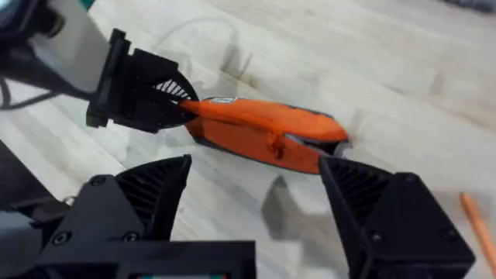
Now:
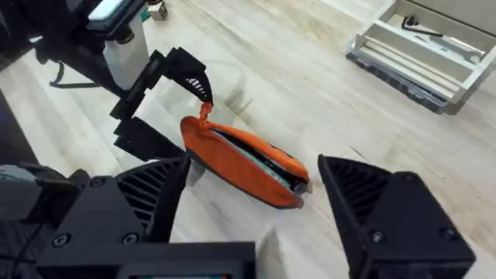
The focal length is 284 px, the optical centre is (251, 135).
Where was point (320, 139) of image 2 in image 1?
[344, 84]
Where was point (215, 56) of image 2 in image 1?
[195, 12]
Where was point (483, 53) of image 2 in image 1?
out of view
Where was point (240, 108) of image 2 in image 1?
[240, 70]
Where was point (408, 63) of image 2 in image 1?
out of view
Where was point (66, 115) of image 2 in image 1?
[53, 127]
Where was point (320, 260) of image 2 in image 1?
hidden
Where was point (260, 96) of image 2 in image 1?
[260, 49]
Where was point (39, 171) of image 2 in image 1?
[33, 208]
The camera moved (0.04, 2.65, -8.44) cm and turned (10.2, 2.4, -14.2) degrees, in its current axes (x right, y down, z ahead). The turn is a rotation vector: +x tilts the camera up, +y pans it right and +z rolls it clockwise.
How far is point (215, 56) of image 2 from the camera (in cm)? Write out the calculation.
In image 1: (195, 12)
Lens distortion: small
Corrected for the turn = (195, 12) rotated by (-10.2, -2.4, 14.2) degrees = (211, 57)
Shift in x = 211 - 215 = -4 px, too small to triangulate
Estimated depth ≈ 62.6 cm
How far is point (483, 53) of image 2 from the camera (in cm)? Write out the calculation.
In image 1: out of view, so can't triangulate
Estimated depth ≈ 44.8 cm
